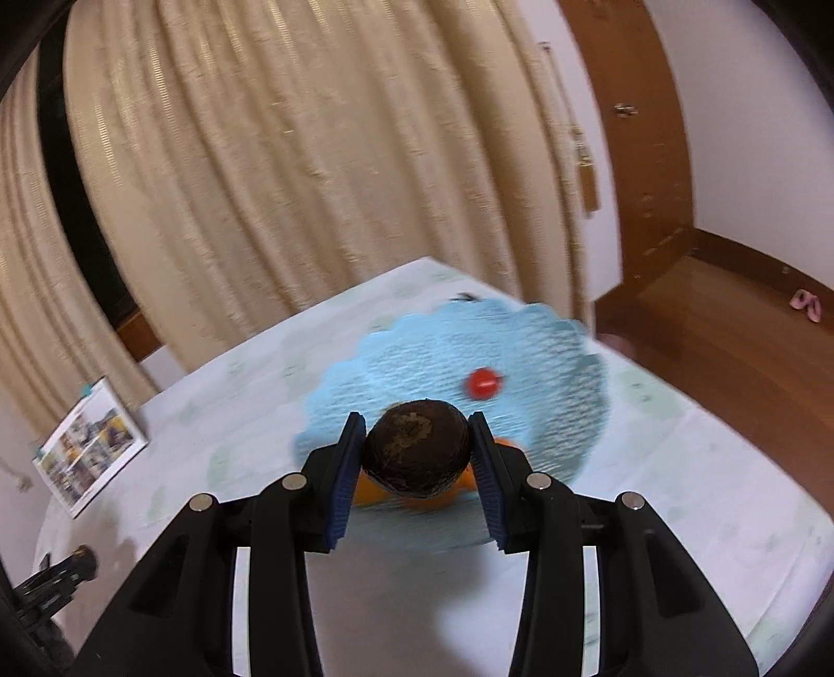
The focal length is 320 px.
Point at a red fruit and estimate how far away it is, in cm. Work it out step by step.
Location: (482, 384)
Endpoints: (473, 398), (493, 371)
Apparent size = √((493 - 473)² + (398 - 371)²) = 34 px
Real size ≈ 2.6 cm
Distance = focal length · real size / apparent size = 320 · 2.6 / 34 = 24.5 cm
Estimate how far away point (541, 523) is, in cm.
6.3
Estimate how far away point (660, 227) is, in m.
1.26
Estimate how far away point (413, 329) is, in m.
0.29
